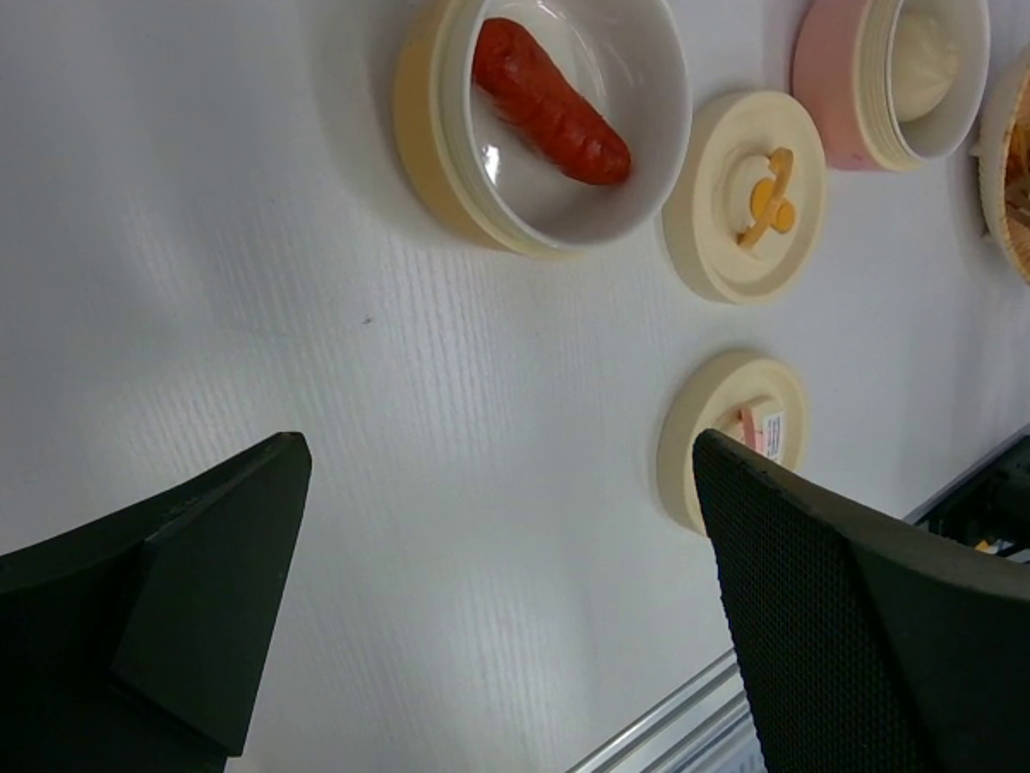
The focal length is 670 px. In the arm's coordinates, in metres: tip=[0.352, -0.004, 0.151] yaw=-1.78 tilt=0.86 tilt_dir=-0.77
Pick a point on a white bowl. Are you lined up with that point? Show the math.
White bowl: pixel (597, 14)
Going straight down, the gripper lands at: (315, 361)
Offset right in the picture ≈ 0.113 m
Offset up in the picture ≈ 0.136 m
Picture right, in the arm's axes = (cos(yaw), sin(yaw)) = (cos(-1.78), sin(-1.78)) = (-0.208, -0.978)
Picture up, in the arm's axes = (-sin(yaw), cos(yaw)) = (0.978, -0.208)
Move = offset right × picture right + offset up × picture up = 0.113 × (-0.208, -0.978) + 0.136 × (0.978, -0.208) = (0.110, -0.139) m
Target = tip + move = (0.352, -0.004) + (0.110, -0.139) = (0.462, -0.143) m
Distance to move = √(0.110² + (-0.139)²) = 0.177 m
Lined up (within 0.02 m)? 0.177 ≥ 0.02, so no
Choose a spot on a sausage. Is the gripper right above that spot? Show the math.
Sausage: pixel (533, 96)
Going straight down, the gripper lands at: (315, 361)
Offset right in the picture ≈ 0.070 m
Offset up in the picture ≈ 0.097 m
Picture right, in the arm's axes = (cos(yaw), sin(yaw)) = (cos(-1.78), sin(-1.78)) = (-0.208, -0.978)
Picture up, in the arm's axes = (-sin(yaw), cos(yaw)) = (0.978, -0.208)
Move = offset right × picture right + offset up × picture up = 0.070 × (-0.208, -0.978) + 0.097 × (0.978, -0.208) = (0.080, -0.089) m
Target = tip + move = (0.352, -0.004) + (0.080, -0.089) = (0.432, -0.093) m
Distance to move = √(0.080² + (-0.089)²) = 0.120 m
Lined up (within 0.02 m)? 0.120 ≥ 0.02, so no
